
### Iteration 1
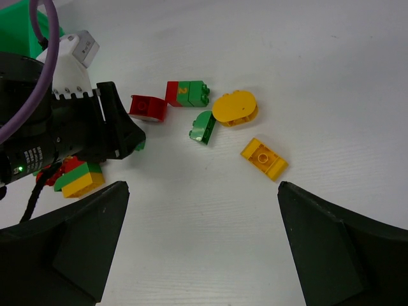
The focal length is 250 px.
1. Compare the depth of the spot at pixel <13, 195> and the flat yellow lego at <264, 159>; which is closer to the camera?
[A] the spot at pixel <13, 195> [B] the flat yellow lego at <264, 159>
B
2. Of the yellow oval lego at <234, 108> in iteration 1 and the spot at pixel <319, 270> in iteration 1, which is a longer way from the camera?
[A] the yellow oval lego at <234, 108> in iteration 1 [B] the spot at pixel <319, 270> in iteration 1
A
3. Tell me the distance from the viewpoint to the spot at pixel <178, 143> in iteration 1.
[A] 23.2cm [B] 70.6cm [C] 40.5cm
C

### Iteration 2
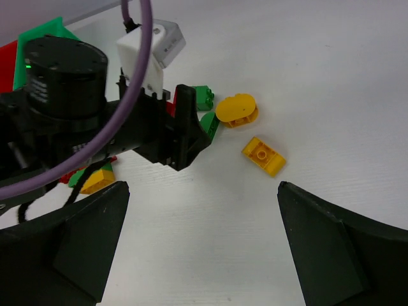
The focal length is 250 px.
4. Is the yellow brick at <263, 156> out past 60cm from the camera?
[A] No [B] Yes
A
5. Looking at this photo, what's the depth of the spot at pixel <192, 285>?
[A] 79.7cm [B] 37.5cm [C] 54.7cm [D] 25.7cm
B
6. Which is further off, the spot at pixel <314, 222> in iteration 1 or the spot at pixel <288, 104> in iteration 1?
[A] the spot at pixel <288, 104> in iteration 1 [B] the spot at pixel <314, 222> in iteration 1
A
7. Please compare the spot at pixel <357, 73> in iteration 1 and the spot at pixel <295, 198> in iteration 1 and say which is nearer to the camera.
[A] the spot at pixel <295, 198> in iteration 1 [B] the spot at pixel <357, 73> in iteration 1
A
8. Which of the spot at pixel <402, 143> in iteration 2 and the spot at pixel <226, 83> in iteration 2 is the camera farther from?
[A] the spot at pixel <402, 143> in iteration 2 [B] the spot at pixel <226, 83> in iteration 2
B
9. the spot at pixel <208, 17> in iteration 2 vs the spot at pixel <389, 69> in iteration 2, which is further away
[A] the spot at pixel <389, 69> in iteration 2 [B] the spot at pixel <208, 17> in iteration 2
B
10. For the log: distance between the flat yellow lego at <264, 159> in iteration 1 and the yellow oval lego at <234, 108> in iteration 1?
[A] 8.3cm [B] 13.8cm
A
